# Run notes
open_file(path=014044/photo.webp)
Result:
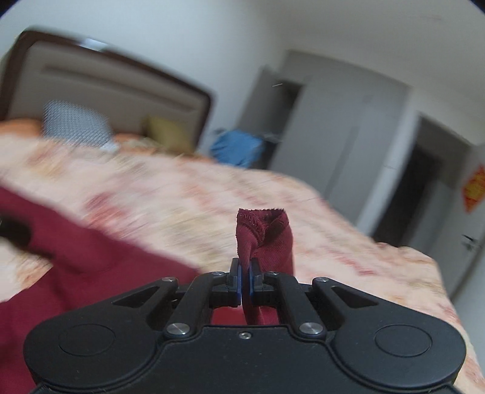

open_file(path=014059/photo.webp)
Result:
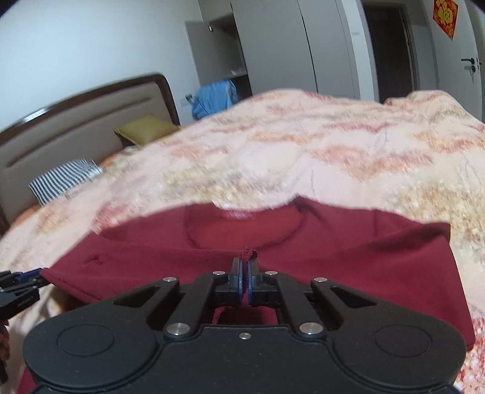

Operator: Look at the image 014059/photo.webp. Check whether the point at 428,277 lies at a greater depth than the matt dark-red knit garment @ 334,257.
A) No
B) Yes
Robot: A)
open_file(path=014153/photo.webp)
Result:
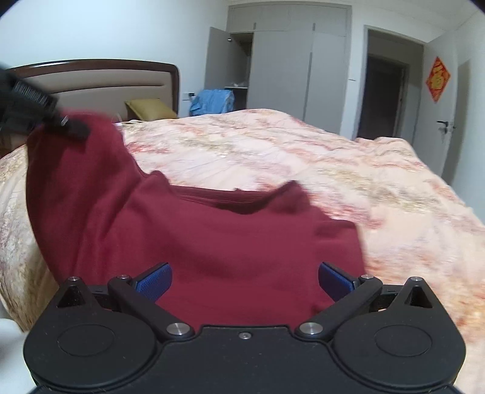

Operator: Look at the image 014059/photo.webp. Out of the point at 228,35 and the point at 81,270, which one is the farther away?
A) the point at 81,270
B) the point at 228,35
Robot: B)
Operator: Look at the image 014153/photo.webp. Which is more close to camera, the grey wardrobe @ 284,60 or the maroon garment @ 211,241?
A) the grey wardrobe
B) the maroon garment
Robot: B)
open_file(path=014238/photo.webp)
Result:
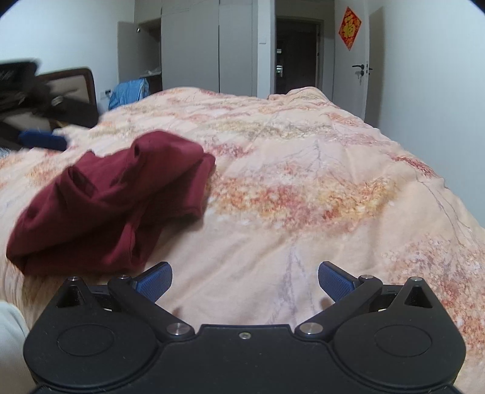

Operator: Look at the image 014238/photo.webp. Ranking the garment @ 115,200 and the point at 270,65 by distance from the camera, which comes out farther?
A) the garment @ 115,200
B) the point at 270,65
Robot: B)
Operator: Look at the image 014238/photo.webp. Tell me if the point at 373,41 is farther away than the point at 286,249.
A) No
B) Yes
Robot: B)
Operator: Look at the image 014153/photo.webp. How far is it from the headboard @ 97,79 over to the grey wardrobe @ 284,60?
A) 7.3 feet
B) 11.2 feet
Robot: A)
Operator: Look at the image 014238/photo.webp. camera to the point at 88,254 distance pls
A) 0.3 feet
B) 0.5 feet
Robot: B)
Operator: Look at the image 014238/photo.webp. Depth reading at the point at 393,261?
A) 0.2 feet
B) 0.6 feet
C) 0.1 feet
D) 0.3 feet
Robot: B)
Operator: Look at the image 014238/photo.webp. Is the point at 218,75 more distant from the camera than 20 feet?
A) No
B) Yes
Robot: A)
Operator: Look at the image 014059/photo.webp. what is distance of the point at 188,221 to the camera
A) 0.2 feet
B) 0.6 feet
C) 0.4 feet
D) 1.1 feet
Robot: D)
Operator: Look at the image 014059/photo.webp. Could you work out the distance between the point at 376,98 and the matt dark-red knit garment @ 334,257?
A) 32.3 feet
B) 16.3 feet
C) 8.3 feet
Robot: C)
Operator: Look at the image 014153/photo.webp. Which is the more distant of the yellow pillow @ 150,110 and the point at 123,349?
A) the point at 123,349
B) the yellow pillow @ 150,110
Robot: B)
